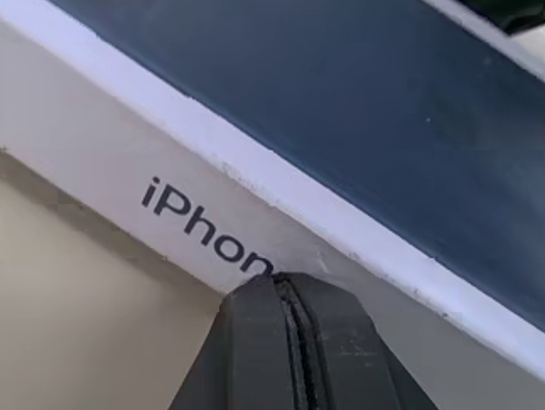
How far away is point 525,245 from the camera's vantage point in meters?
0.112

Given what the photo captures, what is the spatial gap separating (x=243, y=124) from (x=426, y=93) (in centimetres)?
4.7

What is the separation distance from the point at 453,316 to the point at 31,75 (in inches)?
2.75

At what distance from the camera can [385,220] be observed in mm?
99

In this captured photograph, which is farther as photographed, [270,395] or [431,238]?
[431,238]

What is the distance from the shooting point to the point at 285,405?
0.210 ft

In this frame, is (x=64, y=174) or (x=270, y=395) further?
(x=64, y=174)

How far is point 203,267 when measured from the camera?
0.338ft

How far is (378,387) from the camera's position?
67 millimetres

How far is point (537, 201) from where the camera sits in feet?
0.407

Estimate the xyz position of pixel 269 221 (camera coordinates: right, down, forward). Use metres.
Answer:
(-0.001, 0.002, 0.093)

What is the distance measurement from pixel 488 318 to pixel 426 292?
11 mm

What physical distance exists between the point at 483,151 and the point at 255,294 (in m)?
0.063

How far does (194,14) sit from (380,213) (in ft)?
0.152

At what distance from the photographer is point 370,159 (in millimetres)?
107

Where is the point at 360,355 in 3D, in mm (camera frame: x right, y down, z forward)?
(9, 16, 72)

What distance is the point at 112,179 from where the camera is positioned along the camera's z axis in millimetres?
101

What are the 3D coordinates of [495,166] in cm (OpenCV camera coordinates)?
(4.1, -0.7, 12.5)

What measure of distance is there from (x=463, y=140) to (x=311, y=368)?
2.76 inches

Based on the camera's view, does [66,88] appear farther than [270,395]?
Yes

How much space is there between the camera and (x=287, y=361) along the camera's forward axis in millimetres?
70
